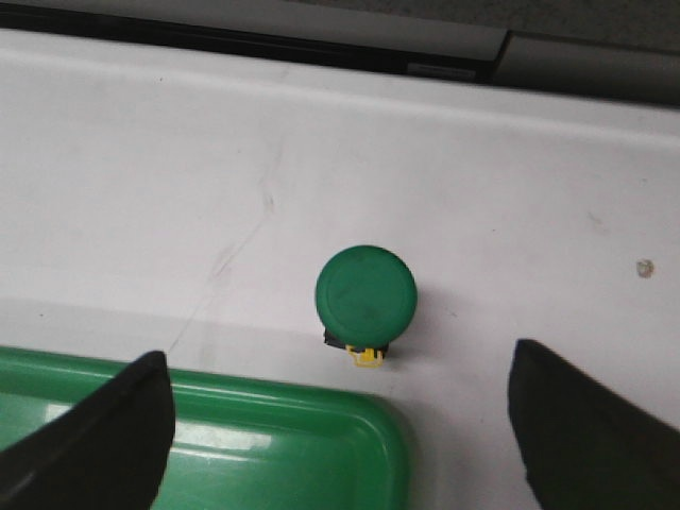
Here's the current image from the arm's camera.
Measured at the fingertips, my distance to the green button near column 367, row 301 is seven centimetres.
